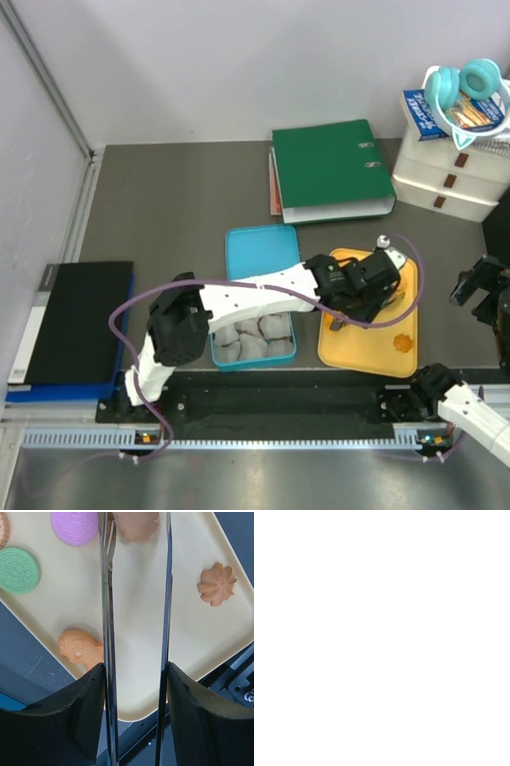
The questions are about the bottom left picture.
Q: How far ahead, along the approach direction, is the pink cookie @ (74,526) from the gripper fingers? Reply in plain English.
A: I'd say 13.1 centimeters.
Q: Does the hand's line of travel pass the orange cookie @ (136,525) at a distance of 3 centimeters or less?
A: nope
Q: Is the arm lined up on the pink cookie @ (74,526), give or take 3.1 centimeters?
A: nope
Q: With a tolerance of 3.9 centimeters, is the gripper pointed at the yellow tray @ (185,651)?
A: nope
